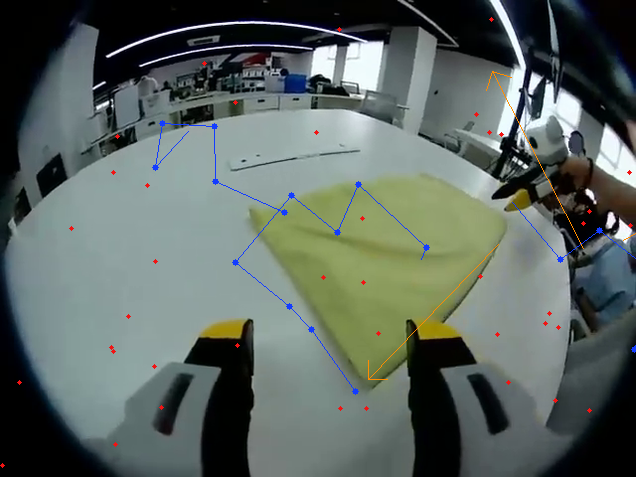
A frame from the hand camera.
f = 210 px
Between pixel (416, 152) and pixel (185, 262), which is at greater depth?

pixel (416, 152)

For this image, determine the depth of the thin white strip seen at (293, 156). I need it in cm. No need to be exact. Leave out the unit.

38

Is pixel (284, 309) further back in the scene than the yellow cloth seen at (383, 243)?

Nope

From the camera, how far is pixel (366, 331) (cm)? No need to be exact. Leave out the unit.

15

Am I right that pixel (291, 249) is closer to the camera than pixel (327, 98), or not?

Yep

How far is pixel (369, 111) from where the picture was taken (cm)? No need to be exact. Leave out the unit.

242

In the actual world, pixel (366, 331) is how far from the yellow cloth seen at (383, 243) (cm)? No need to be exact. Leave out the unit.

10

